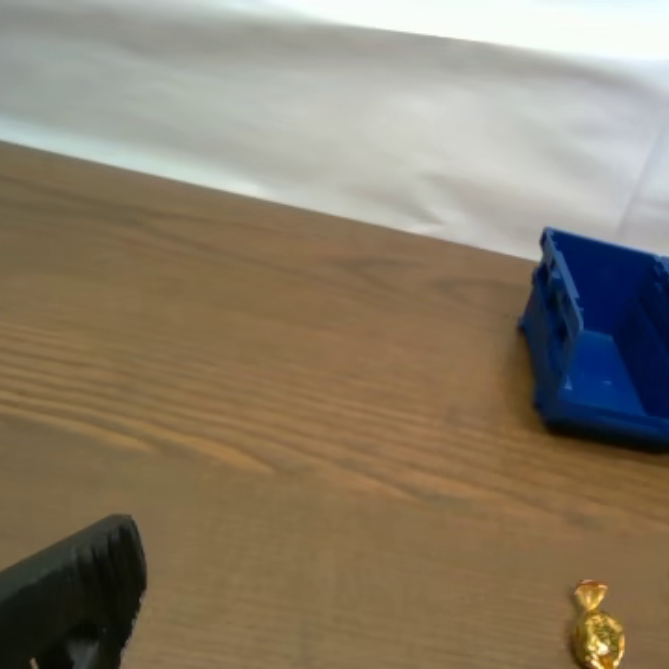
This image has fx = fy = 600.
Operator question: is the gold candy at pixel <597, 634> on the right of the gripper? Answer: Yes.
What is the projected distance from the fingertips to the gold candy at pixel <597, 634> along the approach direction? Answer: 11.4 cm.
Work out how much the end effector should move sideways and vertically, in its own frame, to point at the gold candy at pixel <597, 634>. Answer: 7.1 cm to the right, 16.4 cm down.
